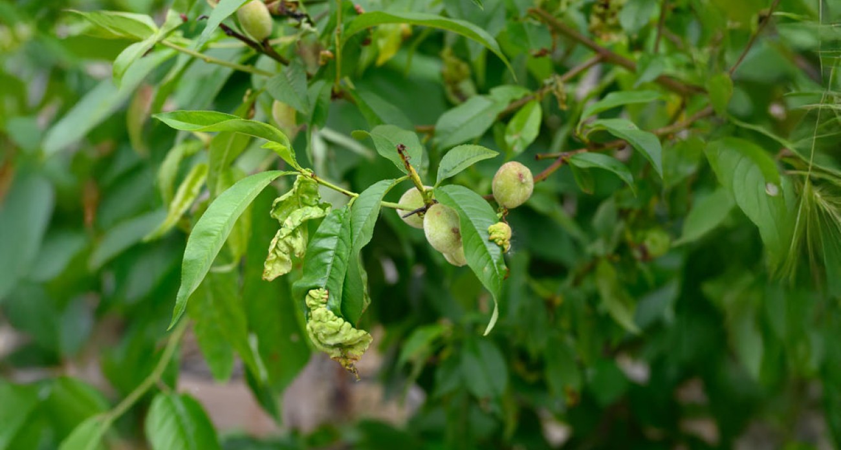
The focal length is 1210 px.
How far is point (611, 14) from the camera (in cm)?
102.9
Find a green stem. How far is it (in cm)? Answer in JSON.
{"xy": [217, 60], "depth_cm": 89.9}
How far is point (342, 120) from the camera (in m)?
1.197
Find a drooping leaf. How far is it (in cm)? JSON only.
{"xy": [425, 22], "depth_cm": 83.4}
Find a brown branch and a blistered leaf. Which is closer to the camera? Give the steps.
Brown branch: at (613, 145), depth ≈ 92.7 cm
Blistered leaf: at (292, 225), depth ≈ 73.2 cm
Compare the depths: 73.2 < 92.7
Closer to the camera: blistered leaf
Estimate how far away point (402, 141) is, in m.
0.779
